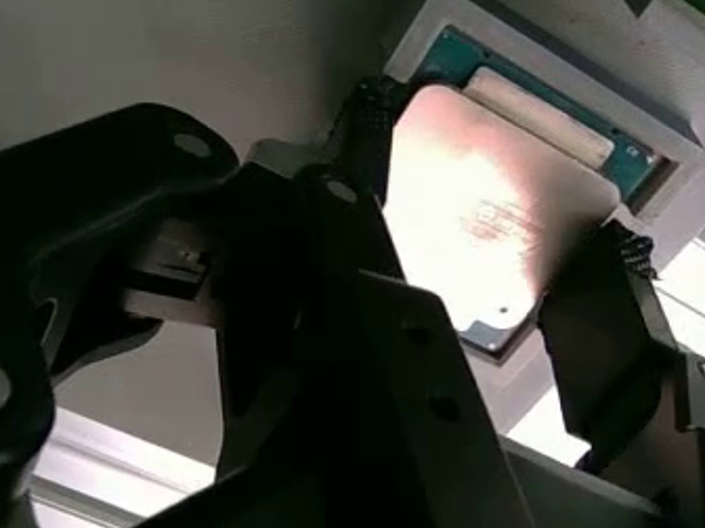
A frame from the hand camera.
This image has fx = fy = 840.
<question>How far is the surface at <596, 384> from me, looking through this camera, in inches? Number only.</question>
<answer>5.2</answer>
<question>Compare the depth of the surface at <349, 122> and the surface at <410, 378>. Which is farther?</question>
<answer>surface at <349, 122></answer>
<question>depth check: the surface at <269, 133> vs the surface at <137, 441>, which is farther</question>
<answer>surface at <137, 441></answer>
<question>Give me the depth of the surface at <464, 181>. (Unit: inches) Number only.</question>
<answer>5.8</answer>
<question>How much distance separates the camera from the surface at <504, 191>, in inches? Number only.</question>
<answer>5.8</answer>
